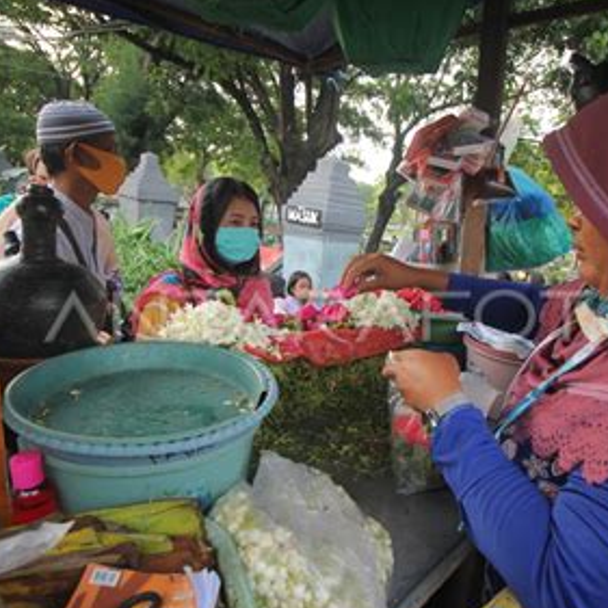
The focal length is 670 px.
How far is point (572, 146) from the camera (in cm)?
94.0
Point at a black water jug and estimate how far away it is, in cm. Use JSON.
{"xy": [37, 291], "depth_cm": 107.8}
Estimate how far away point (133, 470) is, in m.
0.891
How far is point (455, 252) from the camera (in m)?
2.588
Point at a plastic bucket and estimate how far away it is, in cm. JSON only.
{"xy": [130, 438], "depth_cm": 87.5}
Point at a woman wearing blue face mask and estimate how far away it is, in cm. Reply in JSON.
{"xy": [213, 258], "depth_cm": 197.7}
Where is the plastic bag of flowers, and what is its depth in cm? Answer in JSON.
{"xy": [308, 550], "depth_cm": 96.1}
